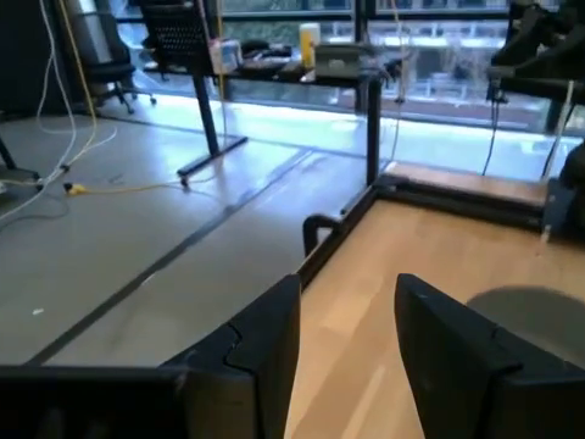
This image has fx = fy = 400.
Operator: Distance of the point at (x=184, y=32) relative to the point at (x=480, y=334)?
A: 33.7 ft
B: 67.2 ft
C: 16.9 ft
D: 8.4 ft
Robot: D: 8.4 ft
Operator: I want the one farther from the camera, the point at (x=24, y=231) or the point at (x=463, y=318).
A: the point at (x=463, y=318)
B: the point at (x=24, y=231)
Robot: B: the point at (x=24, y=231)
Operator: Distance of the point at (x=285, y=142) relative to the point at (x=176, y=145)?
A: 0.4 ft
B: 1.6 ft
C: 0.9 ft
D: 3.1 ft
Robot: D: 3.1 ft
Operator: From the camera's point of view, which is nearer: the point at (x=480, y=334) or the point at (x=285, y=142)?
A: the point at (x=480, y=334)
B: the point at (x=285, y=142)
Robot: A: the point at (x=480, y=334)
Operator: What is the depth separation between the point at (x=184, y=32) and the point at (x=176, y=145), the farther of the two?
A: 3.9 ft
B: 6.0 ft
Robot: A: 3.9 ft
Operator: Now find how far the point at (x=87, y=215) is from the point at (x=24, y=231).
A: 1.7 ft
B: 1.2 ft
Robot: B: 1.2 ft
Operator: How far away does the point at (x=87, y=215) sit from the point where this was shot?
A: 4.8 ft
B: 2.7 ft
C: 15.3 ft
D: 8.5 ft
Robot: D: 8.5 ft
